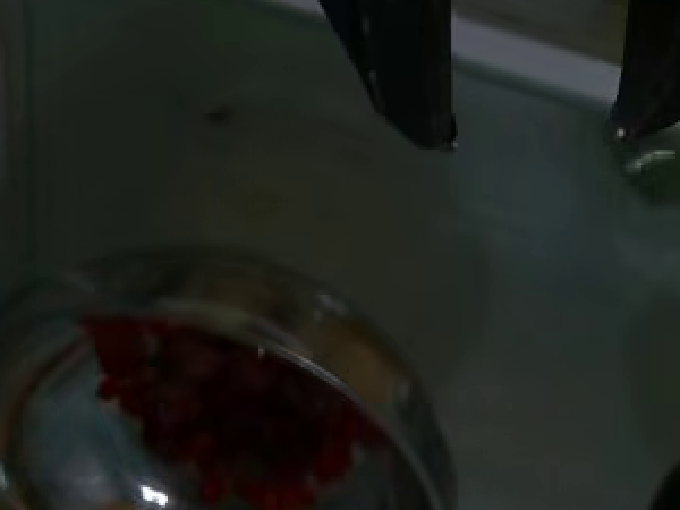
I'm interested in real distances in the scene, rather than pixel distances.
[INFO] direct distance point <644, 10>–point <307, 291>: 24 cm
[INFO] point <651, 100> z distance from camera: 9 cm
[INFO] point <329, 506> observed depth: 38 cm
